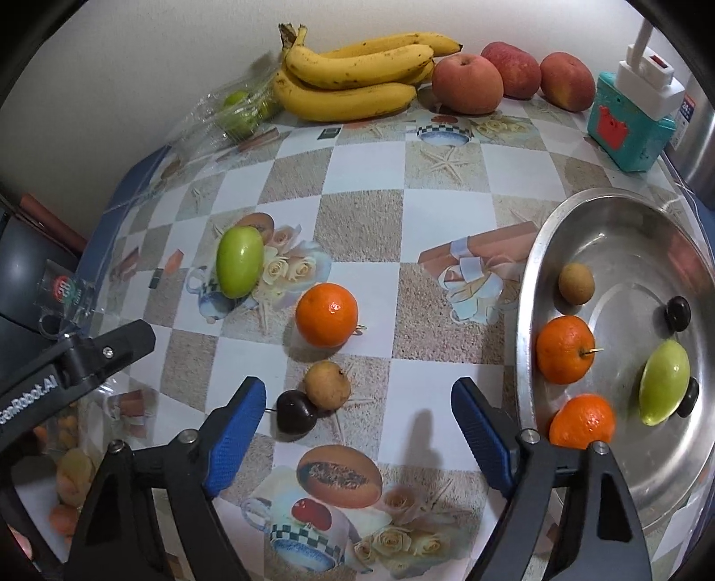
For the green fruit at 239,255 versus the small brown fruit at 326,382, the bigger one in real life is the green fruit.
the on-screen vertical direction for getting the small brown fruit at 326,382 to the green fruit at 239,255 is up
